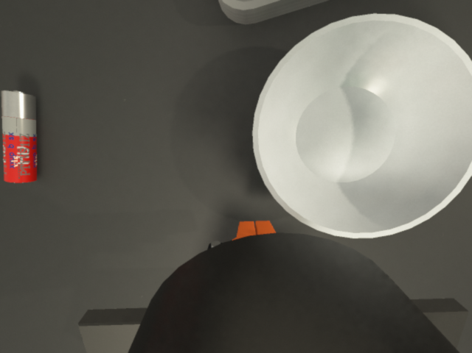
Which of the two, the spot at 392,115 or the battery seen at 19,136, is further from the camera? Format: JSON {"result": "battery seen at 19,136"}
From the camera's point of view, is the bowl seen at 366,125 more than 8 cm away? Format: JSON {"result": true}
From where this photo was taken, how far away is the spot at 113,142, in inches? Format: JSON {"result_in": 6.7}
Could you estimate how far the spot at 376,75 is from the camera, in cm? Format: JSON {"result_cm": 13.4}
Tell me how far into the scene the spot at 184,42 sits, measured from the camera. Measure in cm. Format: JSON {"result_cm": 15.3}
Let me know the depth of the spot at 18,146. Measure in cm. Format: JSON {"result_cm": 16.2}
